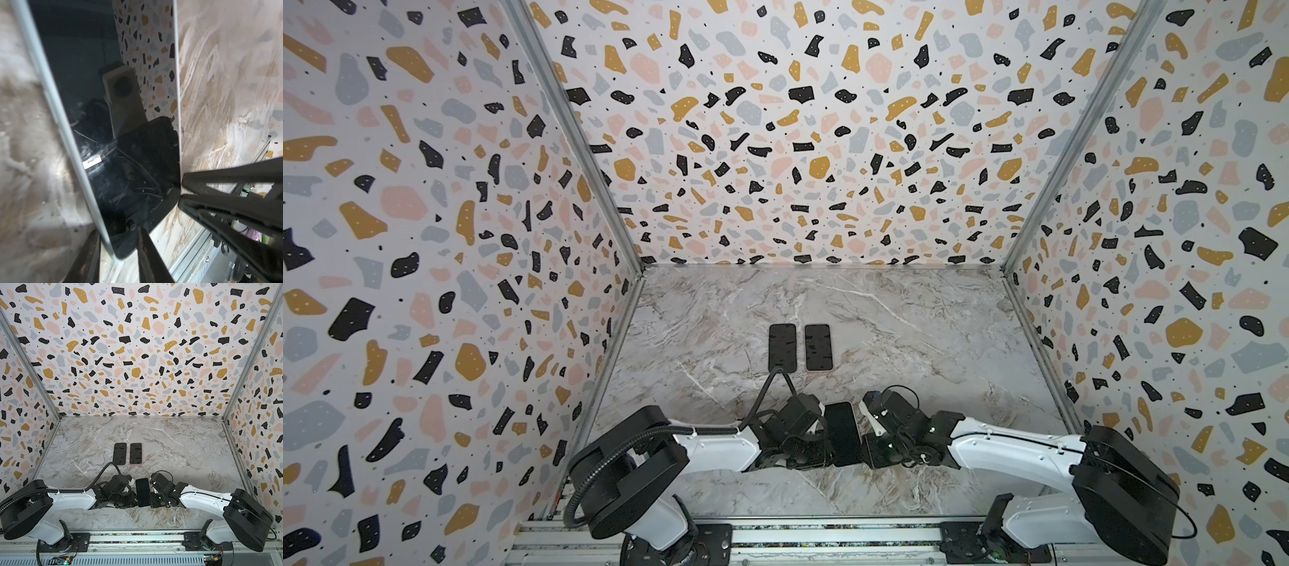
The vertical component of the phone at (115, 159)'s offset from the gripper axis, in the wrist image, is 4.4 cm up.
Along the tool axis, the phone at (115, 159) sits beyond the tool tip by 1.4 cm.
